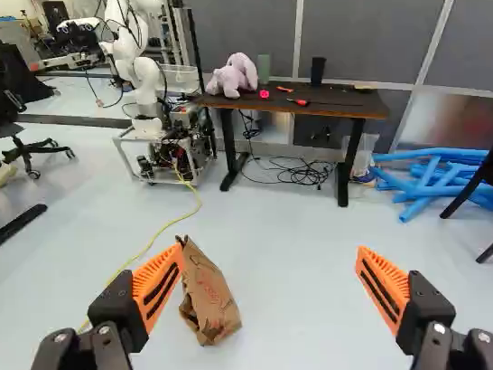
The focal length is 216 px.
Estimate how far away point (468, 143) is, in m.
1.681
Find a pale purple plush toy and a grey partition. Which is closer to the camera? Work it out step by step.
Pale purple plush toy: at (233, 75), depth ~ 123.5 cm
Grey partition: at (365, 33), depth ~ 138.7 cm
Comparison: 123.5 < 138.7
Answer: pale purple plush toy
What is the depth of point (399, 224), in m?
1.397
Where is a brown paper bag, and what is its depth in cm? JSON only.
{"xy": [208, 296], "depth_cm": 79.9}
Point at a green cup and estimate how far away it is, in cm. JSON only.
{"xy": [264, 68], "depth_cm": 152.4}
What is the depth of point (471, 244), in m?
1.280
